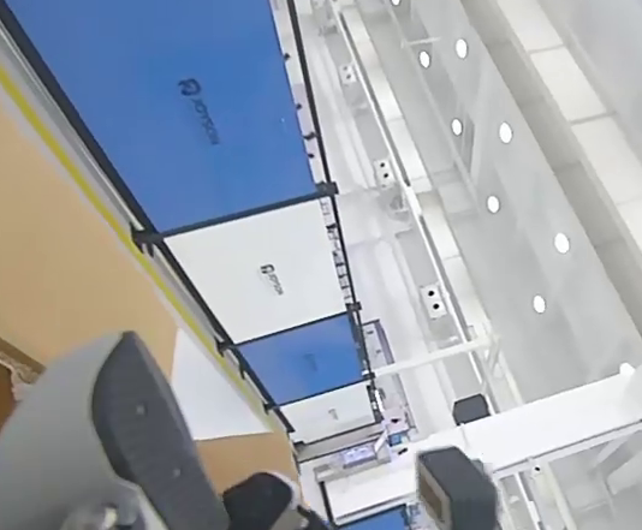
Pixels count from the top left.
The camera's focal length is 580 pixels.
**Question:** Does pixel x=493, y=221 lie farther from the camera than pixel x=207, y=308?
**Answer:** yes

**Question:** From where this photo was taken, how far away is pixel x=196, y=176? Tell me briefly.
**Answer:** The camera is separated from pixel x=196, y=176 by 3.18 m.

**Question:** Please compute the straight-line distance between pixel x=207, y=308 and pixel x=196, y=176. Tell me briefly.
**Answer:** The actual distance between pixel x=207, y=308 and pixel x=196, y=176 is close to 1.14 m.

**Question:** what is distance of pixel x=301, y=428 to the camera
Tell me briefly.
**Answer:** Looking through the camera, pixel x=301, y=428 is about 5.79 m away.

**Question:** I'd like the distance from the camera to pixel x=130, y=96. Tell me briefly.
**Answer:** Seen from the camera, pixel x=130, y=96 lies at a depth of 2.79 m.

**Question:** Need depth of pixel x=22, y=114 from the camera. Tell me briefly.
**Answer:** The z-distance from the camera to pixel x=22, y=114 is 2.53 m.

